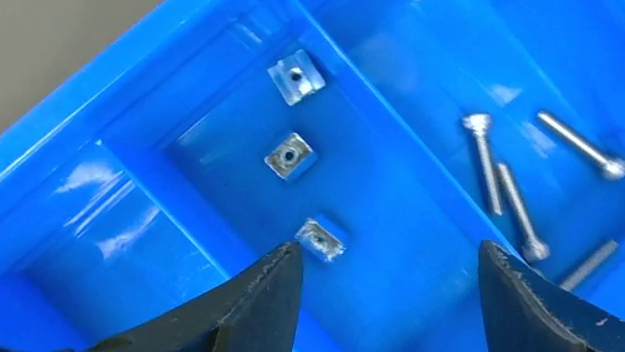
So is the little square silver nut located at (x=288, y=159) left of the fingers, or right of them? left
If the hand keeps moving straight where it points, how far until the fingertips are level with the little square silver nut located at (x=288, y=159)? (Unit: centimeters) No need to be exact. 7cm
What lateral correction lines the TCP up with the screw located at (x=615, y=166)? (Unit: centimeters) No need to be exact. right by 11cm
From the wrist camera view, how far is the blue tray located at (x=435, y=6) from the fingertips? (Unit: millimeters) 137mm
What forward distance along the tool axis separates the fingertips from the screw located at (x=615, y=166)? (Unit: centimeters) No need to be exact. 8cm
